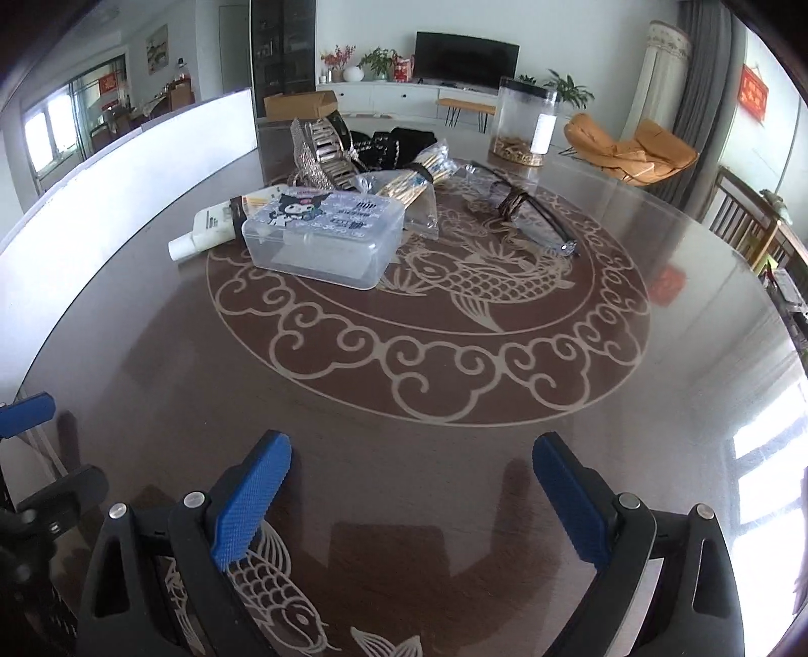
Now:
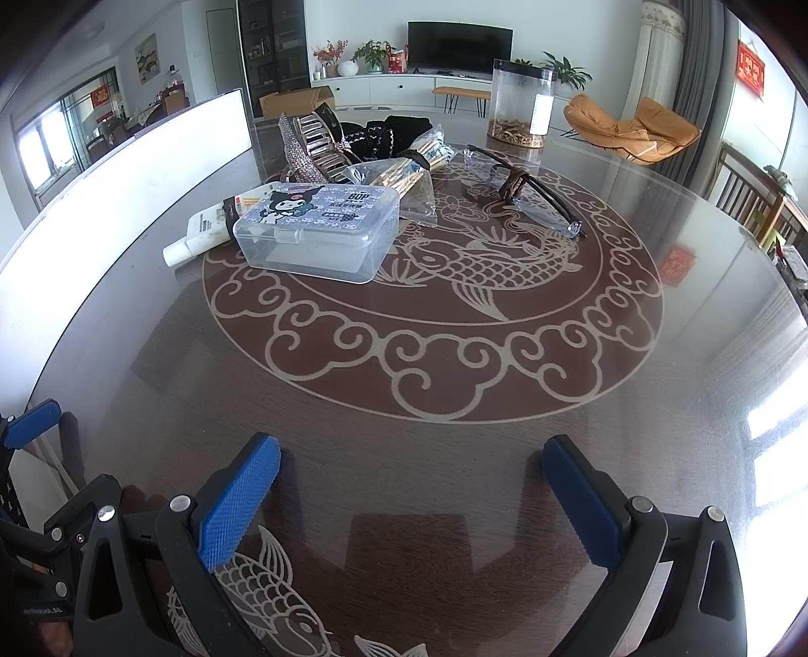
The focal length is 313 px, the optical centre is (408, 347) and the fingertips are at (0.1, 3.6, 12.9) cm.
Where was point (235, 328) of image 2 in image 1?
[239, 325]
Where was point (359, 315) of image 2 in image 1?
[361, 319]
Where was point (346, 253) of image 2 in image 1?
[352, 259]
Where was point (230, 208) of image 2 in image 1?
[237, 207]
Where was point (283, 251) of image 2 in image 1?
[289, 253]
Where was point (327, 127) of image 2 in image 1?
[337, 134]
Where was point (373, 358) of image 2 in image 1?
[375, 361]
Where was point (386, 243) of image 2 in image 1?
[390, 252]
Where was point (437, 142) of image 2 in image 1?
[441, 156]
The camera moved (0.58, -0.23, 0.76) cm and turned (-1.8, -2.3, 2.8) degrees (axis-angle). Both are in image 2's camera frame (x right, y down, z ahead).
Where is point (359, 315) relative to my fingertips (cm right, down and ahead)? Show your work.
Same point in image 1: (361, 319)
Lens distortion: small
Without the rotation = (361, 319) rotated by (1.8, 2.3, -2.8) degrees = (372, 311)
Parallax in x = 372 − 359 = 13 px
Pixels from centre = 372 − 408 = -36 px
Depth = (focal length × move right − pixels from centre × move ahead) / parallax = (313 × 0.58 − (-36) × 0.76) / 13 = (181.54 − (-27.36)) / 13 = 208.9 / 13 = 16.1 cm
Right of the camera = (x − centre x) × depth / focal length = (359 − 408) × 16.1 / 313 = -2.5 cm
Down from the camera = (y − centre y) × depth / focal length = (315 − 347) × 16.1 / 313 = -1.6 cm
From the fingertips = (right, down, depth) − fingertips = (-2.5, -1.6, 16.1) − (0.1, 3.6, 12.9) = (-2.6, -5.2, 3.2) cm
Would closing now pinch that exact spot? no
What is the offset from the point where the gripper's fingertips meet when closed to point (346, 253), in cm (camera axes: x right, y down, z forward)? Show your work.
Same point in image 1: (352, 259)
Lens distortion: small
Without the rotation = (352, 259) rotated by (1.8, 2.3, -2.8) degrees = (360, 251)
Parallax in x = 360 − 346 = 14 px
Pixels from centre = 360 − 408 = -48 px
Depth = (focal length × move right − pixels from centre × move ahead) / parallax = (313 × 0.58 − (-48) × 0.76) / 14 = (181.54 − (-36.48)) / 14 = 218.02 / 14 = 15.6 cm
Right of the camera ≈ -3.3 cm
Down from the camera ≈ -4.9 cm
From the fingertips = (right, down, depth) − fingertips = (-3.3, -4.9, 15.6) − (0.1, 3.6, 12.9) = (-3.4, -8.5, 2.7) cm
Would closing now pinch that exact spot? no
